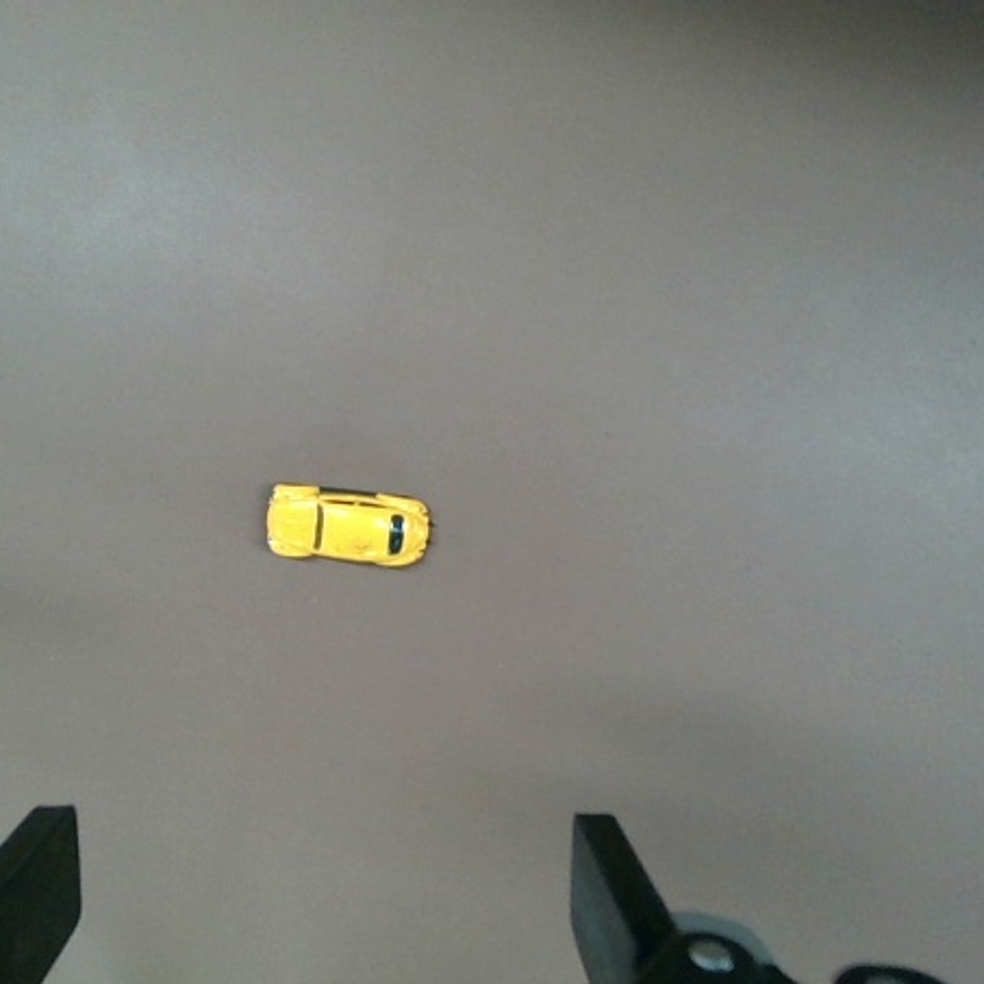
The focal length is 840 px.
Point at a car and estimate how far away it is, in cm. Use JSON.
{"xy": [350, 526], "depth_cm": 53.1}
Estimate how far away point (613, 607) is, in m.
0.562
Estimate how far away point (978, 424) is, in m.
0.530
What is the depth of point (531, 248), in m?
0.535
